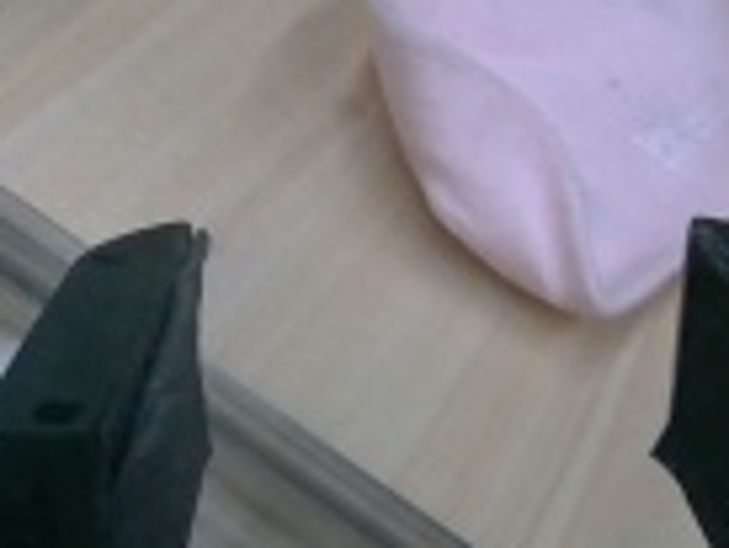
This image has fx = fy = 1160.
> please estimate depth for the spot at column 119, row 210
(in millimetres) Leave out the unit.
182
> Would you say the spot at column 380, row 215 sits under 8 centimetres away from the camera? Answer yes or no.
No
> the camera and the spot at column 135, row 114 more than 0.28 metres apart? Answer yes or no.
No
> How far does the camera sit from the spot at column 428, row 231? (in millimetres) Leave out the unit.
197
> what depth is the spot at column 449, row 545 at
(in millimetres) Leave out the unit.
161
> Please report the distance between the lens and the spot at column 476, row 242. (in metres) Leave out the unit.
0.188
